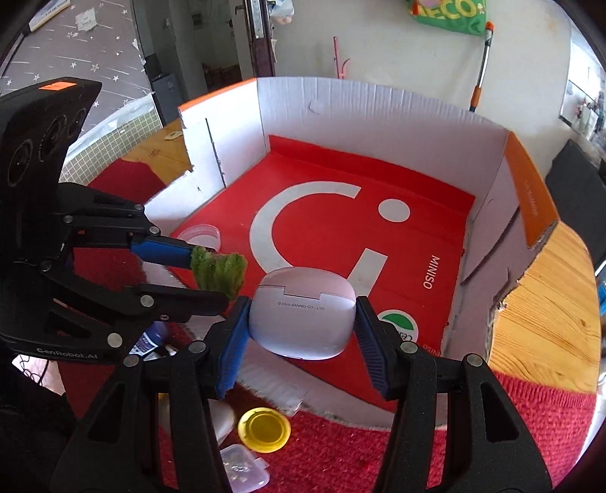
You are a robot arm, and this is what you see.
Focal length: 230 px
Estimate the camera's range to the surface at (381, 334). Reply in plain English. I'd estimate 8.4 cm.
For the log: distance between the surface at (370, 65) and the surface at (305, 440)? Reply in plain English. About 136.7 cm, straight-line.
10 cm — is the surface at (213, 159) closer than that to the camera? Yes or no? no
